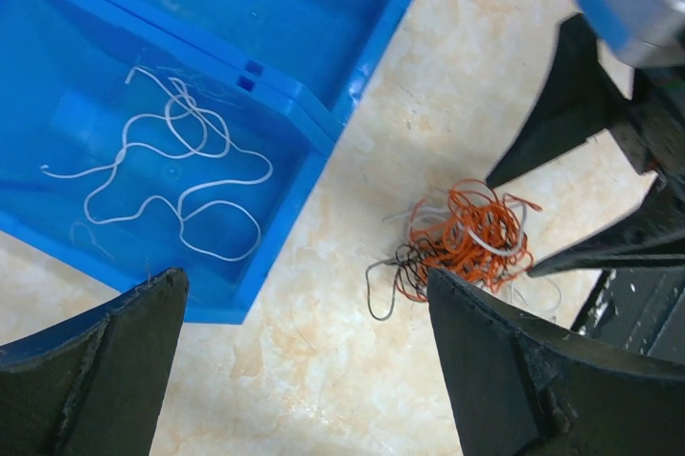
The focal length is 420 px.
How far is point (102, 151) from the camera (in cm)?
35.2
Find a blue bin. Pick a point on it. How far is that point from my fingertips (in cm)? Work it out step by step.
Where the fingertips would meet: pixel (305, 280), depth ≈ 14.9 cm
Blue bin: pixel (49, 65), depth ≈ 31.7 cm
Forward = object depth - fingertip depth = 31.7 - 14.9 = 16.8 cm
Right of the fingertips ≈ -19.9 cm
Down from the fingertips ≈ -14.4 cm
Total distance = √(forward² + right² + down²) = √(16.8² + (-19.9)² + (-14.4)²) = 29.8 cm
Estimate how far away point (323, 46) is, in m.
0.357
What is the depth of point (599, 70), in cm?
21.6
